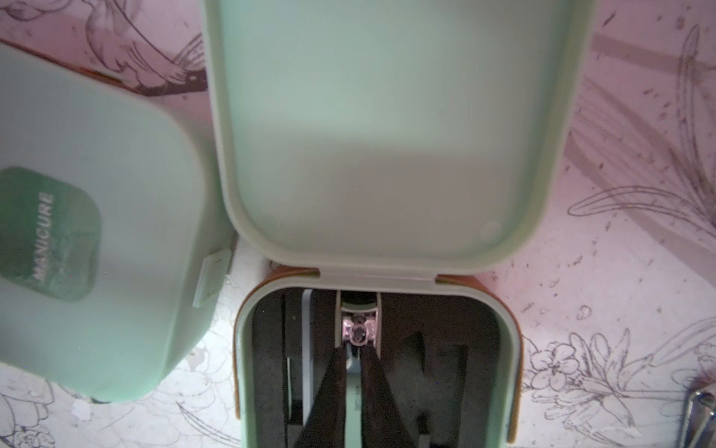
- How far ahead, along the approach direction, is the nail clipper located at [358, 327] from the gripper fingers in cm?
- 0.7 cm
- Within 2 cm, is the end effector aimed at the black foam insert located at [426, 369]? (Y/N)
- N
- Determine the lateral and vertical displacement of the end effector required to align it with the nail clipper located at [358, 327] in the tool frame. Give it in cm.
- right by 0.2 cm and up by 0.9 cm
